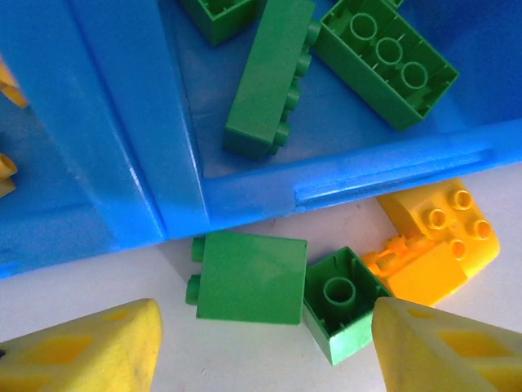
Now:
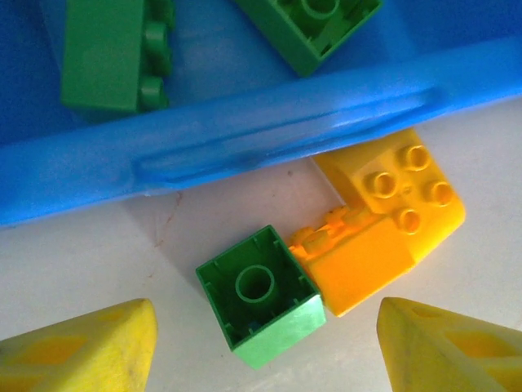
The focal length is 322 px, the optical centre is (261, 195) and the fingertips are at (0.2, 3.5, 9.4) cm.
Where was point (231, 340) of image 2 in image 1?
[326, 331]
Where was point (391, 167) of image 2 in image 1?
[441, 206]
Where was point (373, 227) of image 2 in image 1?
[433, 250]
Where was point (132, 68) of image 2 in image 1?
[277, 117]
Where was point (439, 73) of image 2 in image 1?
[491, 139]
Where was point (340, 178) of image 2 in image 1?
[400, 212]
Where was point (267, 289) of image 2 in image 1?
[349, 296]
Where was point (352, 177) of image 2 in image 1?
[411, 211]
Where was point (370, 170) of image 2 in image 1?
[425, 207]
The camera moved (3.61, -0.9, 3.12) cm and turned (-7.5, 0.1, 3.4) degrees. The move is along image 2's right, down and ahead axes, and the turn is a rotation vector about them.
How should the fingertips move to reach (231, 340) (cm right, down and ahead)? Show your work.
Match in image 1: (326, 331)
Lens distortion: small
Without the rotation = (326, 331) rotated by (7.5, -0.1, -3.4) degrees = (329, 280)
Disparity in x = 329 − 231 = 98 px
Pixels from centre = 329 − 261 = 68 px
Depth = (focal length × move right − pixels from centre × move ahead) / disparity = (322 × 3.61 − 68 × 3.12) / 98 = (1162.42 − 212.16) / 98 = 950.26 / 98 = 9.7 cm
Right of the camera = (x − centre x) × depth / focal length = (231 − 261) × 9.7 / 322 = -0.9 cm
Down from the camera = (y − centre y) × depth / focal length = (340 − 195) × 9.7 / 322 = 4.4 cm
Offset = (right, down, depth) − fingertips = (-0.9, 4.4, 9.7) − (0.2, 3.5, 9.4) = (-1.1, 0.9, 0.3) cm
Would the fingertips close on that exact spot? yes
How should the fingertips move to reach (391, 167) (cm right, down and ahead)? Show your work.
Match in image 1: (441, 206)
Lens distortion: small
Without the rotation = (441, 206) rotated by (7.5, -0.1, -3.4) degrees = (440, 153)
Disparity in x = 440 − 391 = 49 px
Pixels from centre = 440 − 261 = 179 px
Depth = (focal length × move right − pixels from centre × move ahead) / disparity = (322 × 3.61 − 179 × 3.12) / 49 = (1162.42 − 558.48) / 49 = 603.94 / 49 = 12.3 cm
Right of the camera = (x − centre x) × depth / focal length = (391 − 261) × 12.3 / 322 = 5.0 cm
Down from the camera = (y − centre y) × depth / focal length = (167 − 195) × 12.3 / 322 = -1.1 cm
Offset = (right, down, depth) − fingertips = (5.0, -1.1, 12.3) − (0.2, 3.5, 9.4) = (4.8, -4.6, 2.9) cm
Would the fingertips close on that exact spot? no
